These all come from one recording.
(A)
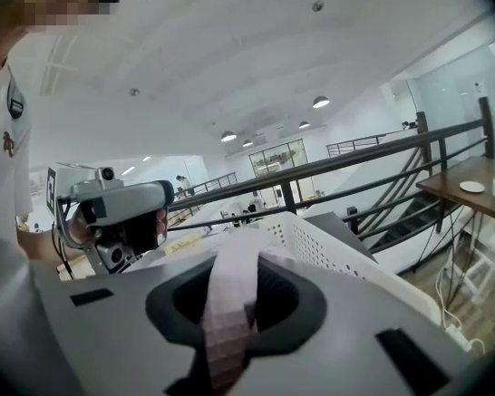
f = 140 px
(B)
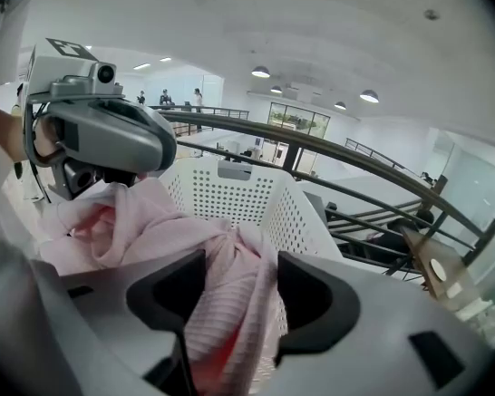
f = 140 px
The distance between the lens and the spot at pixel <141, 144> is 0.06 m.
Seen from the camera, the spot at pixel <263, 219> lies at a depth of 0.38 m.
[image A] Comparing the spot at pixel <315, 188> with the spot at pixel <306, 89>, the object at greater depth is the spot at pixel <315, 188>.
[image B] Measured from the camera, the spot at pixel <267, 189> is 0.33 m away.
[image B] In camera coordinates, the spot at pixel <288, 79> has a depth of 4.60 m.
